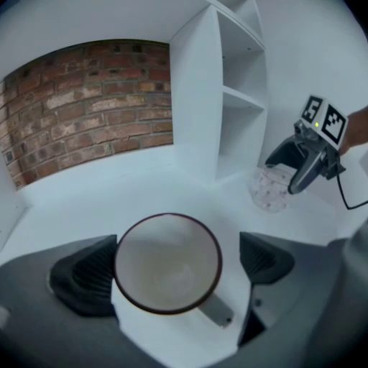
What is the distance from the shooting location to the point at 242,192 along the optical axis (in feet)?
0.911

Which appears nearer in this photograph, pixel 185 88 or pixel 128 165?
pixel 185 88

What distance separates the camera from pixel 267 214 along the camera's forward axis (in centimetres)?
20.7

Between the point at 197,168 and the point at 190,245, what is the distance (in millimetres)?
273

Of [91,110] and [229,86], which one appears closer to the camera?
[91,110]

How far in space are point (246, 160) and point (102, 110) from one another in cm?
64.6

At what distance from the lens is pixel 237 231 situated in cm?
17.6

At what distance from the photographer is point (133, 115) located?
36.6cm

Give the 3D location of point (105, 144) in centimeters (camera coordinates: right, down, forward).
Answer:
(-31.0, -15.7, 36.0)

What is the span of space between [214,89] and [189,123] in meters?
0.133

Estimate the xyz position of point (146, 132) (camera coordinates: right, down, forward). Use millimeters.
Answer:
(-161, -225, 423)

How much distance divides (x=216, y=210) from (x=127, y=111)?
46.4 cm

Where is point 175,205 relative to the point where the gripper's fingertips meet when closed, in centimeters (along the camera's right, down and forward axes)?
(-1.9, -0.2, 12.5)

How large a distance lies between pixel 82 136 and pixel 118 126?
150mm

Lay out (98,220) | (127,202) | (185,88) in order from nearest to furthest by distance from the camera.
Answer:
(98,220) < (127,202) < (185,88)

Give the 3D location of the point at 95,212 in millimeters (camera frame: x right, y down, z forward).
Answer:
(-209, 69, 208)

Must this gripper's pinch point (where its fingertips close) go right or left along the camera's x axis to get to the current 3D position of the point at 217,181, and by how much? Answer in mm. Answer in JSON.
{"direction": "right", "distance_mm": 97}

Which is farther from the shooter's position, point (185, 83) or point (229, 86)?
point (229, 86)

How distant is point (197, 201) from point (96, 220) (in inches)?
9.05

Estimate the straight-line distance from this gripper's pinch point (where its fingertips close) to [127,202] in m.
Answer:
0.191

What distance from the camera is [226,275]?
0.378ft

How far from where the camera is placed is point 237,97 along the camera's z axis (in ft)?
0.774

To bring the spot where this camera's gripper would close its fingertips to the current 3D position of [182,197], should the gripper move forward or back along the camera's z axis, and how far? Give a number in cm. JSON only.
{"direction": "forward", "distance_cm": 15.2}

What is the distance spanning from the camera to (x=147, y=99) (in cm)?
36.3

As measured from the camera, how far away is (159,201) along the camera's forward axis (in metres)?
0.249

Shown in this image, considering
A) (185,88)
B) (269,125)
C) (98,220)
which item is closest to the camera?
(98,220)

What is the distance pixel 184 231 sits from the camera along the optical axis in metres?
0.095
